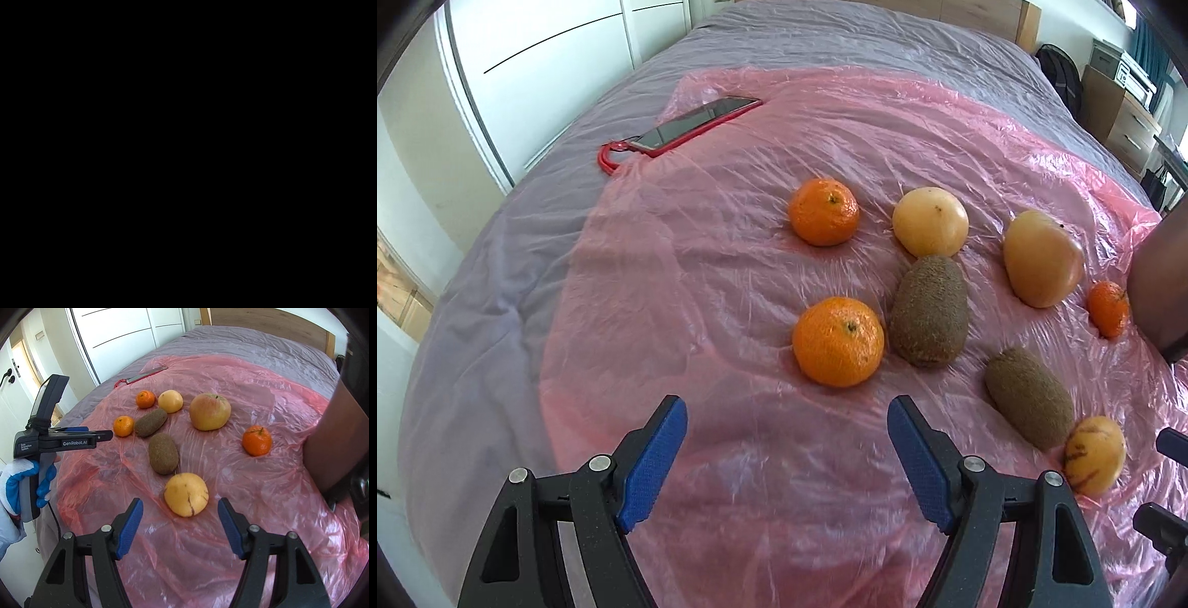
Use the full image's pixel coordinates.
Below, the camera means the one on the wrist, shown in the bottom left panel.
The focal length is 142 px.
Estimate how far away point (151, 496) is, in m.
0.179
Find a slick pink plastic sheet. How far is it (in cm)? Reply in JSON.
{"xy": [265, 504], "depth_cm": 14.2}
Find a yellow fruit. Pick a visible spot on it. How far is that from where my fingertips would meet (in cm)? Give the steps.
Where the fingertips would meet: at (181, 501), depth ≈ 12.9 cm
Yellow fruit: at (186, 494), depth ≈ 15.0 cm
Forward = object depth − fingertip depth = 15.0 − 12.9 = 2.1 cm
Right of the fingertips ≈ 0.6 cm
Down from the fingertips ≈ -0.2 cm
Total distance = √(forward² + right² + down²) = √(2.1² + 0.6² + (-0.2)²) = 2.2 cm
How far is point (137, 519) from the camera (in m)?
0.103
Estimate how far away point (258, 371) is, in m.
0.309
